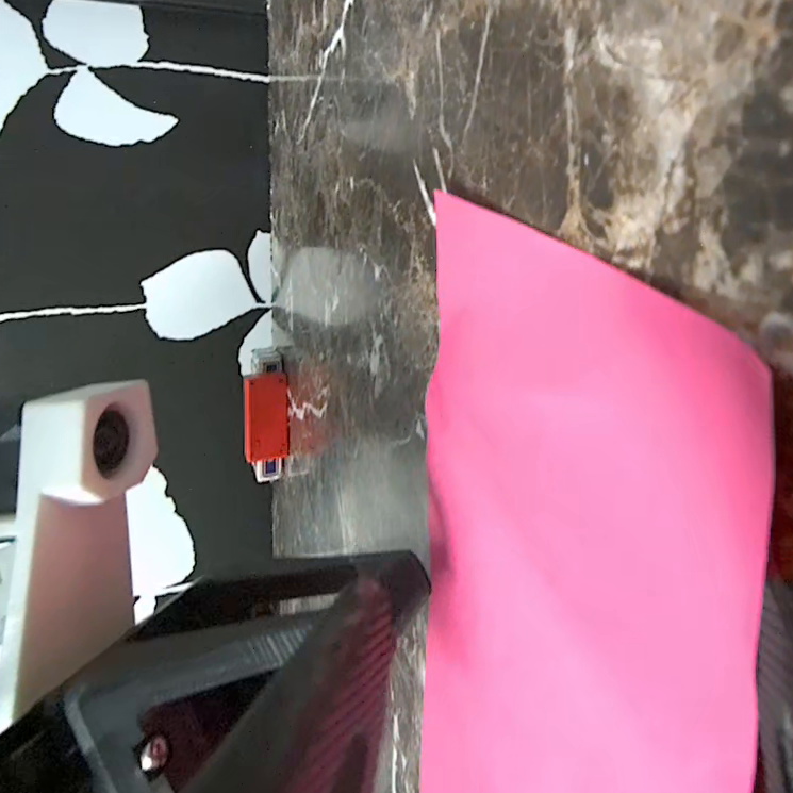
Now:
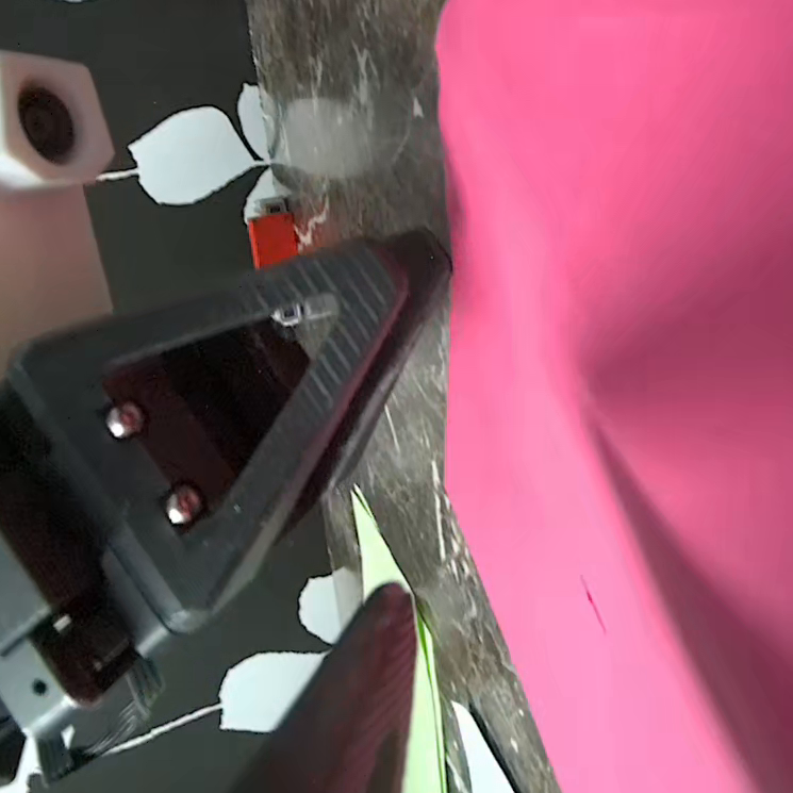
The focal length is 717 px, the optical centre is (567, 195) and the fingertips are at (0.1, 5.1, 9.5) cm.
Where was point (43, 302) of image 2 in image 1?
[83, 597]
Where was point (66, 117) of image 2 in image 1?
[125, 430]
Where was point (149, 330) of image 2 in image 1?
[183, 671]
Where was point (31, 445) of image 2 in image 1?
[75, 772]
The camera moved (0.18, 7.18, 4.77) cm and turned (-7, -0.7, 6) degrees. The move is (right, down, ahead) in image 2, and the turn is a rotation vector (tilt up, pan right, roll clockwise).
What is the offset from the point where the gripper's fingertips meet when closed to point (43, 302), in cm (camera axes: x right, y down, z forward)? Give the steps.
In image 1: (83, 597)
Lens distortion: small, but non-square pixels can throw off triangulation
Depth ≈ 17.8 cm
Right of the camera ≈ -13.0 cm
Down from the camera ≈ 2.5 cm
Offset = (right, down, depth) - fingertips = (-13.0, 2.5, 17.8) - (0.1, 5.1, 9.5) = (-13.1, -2.6, 8.3) cm
Between the fingers? no
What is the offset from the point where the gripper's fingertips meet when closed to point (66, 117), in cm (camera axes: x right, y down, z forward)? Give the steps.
In image 1: (125, 430)
Lens distortion: small, but non-square pixels can throw off triangulation
Depth ≈ 18.9 cm
Right of the camera ≈ -13.2 cm
Down from the camera ≈ -1.9 cm
Offset = (right, down, depth) - fingertips = (-13.2, -1.9, 18.9) - (0.1, 5.1, 9.5) = (-13.3, -7.0, 9.4) cm
Between the fingers? no
